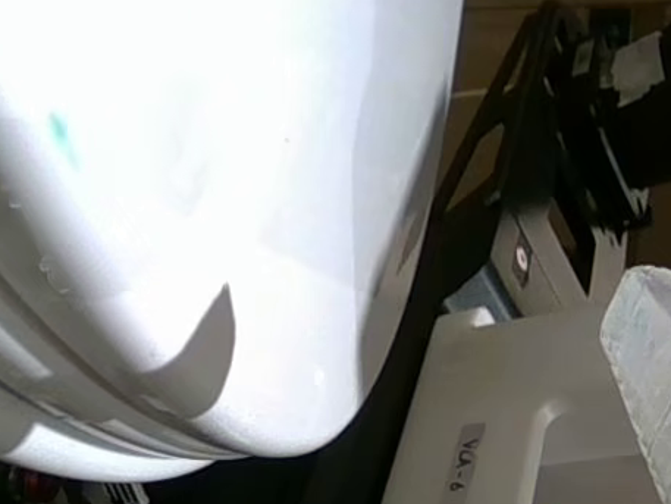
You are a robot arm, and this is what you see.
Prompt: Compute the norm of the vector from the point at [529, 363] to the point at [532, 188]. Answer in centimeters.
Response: 18.0 cm.

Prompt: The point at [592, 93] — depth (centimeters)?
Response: 60.2 cm.

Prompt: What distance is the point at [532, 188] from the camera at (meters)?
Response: 0.541 m.

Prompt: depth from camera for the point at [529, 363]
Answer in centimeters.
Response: 38.0 cm.

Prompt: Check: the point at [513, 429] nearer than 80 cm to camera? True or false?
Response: True.

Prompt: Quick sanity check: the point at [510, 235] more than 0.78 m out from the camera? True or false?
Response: False.

